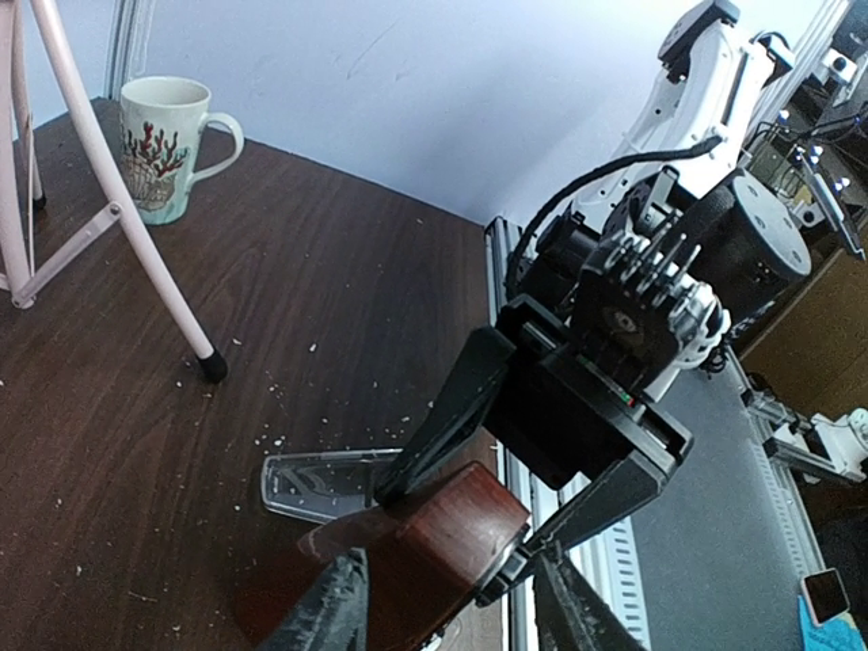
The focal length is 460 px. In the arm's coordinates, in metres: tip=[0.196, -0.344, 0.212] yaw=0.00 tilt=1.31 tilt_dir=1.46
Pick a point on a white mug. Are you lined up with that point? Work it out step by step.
White mug: at (164, 109)
Going straight down, the gripper lands at: (410, 602)
Error right in the image ≈ -0.254 m
Error up in the image ≈ 0.333 m
Image right, in the arm's axes = (cos(yaw), sin(yaw)) = (cos(0.00), sin(0.00)) = (1.000, 0.000)
Image up, in the arm's axes = (-sin(yaw), cos(yaw)) = (0.000, 1.000)
Move = error right × image right + error up × image up = -0.254 × (1.000, 0.000) + 0.333 × (0.000, 1.000) = (-0.254, 0.333) m
Goal = tip + move = (0.196, -0.344) + (-0.254, 0.333) = (-0.058, -0.011) m
Distance to move = √((-0.254)² + 0.333²) = 0.419 m
Lined up (within 0.02 m)? 0.419 ≥ 0.02, so no
